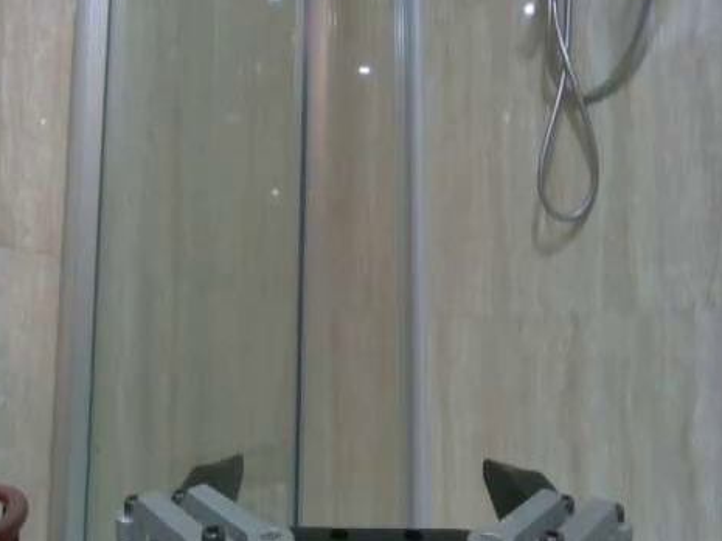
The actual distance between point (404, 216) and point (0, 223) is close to 49.1 cm.
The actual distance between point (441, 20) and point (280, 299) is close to 106.4 cm.
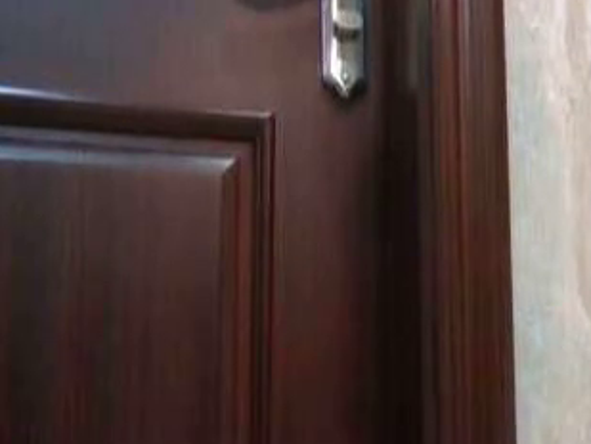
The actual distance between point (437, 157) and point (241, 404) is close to 24.1 cm.
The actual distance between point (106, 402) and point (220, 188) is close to 17.3 cm.
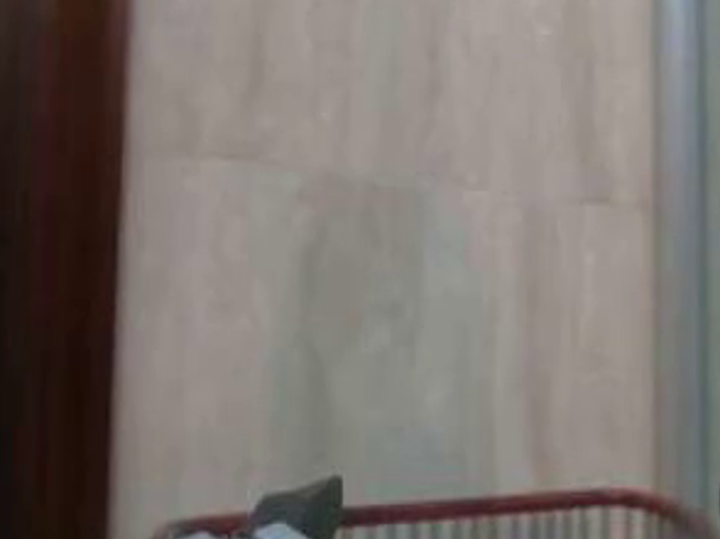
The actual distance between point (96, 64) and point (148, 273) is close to 11.4 cm.
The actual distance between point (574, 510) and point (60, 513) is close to 38.3 cm.
